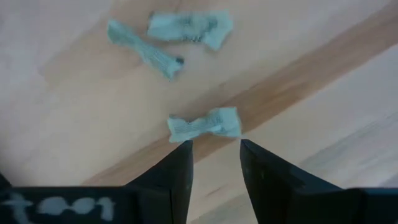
Euclidean distance to the crumpled sachet located at <205, 124> from fingertips (cm) = 4.0
